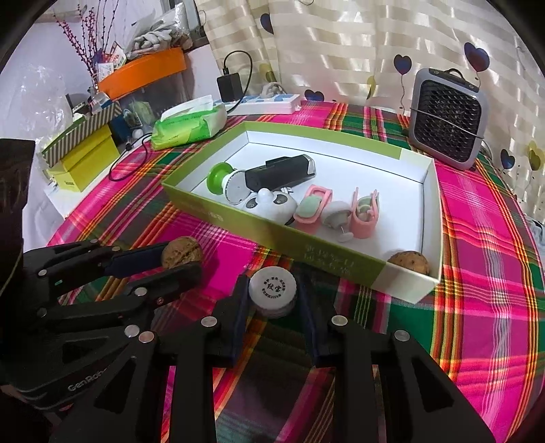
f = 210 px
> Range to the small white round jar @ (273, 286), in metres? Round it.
0.11 m
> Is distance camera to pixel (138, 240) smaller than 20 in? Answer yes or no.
yes
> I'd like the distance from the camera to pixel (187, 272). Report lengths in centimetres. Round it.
12 cm
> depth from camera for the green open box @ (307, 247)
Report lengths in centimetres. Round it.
13 cm
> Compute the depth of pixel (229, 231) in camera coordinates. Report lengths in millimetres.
177 mm
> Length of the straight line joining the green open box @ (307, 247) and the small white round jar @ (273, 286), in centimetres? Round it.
4 cm
